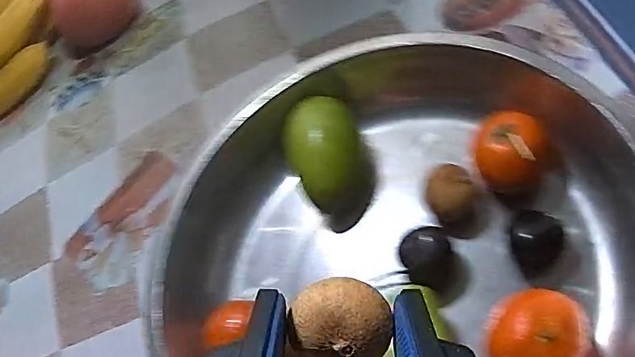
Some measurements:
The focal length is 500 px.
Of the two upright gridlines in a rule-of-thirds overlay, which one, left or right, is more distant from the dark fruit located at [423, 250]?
Left.
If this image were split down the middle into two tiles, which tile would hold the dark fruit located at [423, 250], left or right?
Right.
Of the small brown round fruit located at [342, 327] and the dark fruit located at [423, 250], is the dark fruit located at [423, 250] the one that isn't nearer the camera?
Yes.
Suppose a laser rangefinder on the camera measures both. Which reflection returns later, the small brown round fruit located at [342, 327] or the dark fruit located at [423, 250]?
The dark fruit.
